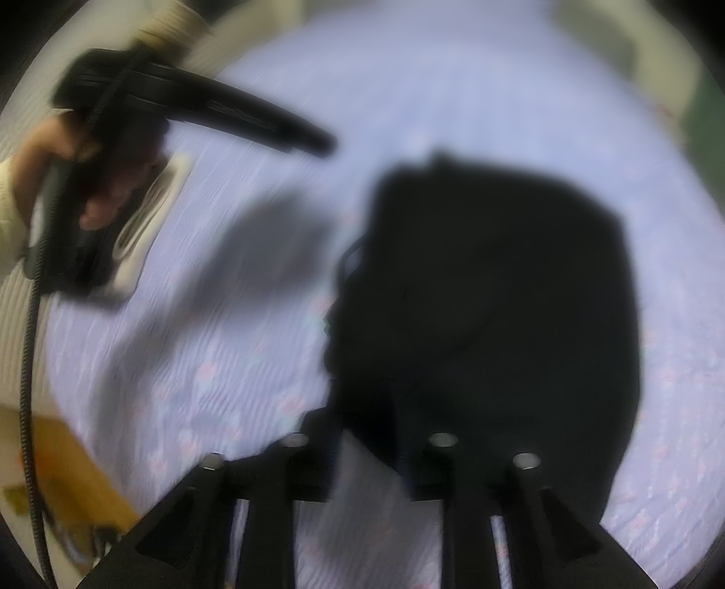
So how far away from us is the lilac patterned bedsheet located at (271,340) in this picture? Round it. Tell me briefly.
Looks like 0.24m.

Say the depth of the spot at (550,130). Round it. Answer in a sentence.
It's roughly 0.29m from the lens.

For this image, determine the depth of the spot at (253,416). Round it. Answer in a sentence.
I'd estimate 0.22m.

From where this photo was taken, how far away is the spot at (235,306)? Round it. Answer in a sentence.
That's 0.25m.

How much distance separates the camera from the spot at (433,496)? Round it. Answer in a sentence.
It's roughly 0.06m from the lens.

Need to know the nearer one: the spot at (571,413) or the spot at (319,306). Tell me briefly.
The spot at (571,413).

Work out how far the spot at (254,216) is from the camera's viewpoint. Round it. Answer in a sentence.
The spot at (254,216) sits about 0.28m away.

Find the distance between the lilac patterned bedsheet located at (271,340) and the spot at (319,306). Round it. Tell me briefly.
Somewhere around 0.05m.

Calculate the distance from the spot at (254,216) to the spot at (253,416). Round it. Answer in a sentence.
They're about 0.21m apart.

